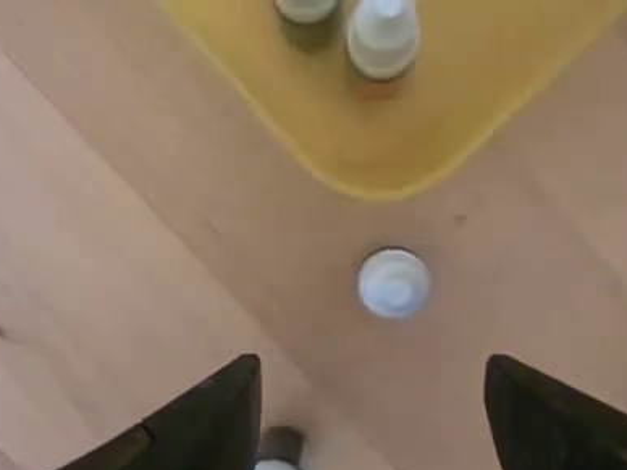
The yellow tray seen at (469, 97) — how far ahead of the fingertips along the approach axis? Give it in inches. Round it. about 3 inches
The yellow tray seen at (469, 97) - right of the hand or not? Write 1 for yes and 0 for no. 1
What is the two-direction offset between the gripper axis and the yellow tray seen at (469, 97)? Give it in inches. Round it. right: 1 inch / up: 2 inches
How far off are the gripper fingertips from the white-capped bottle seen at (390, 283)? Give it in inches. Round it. about 1 inch
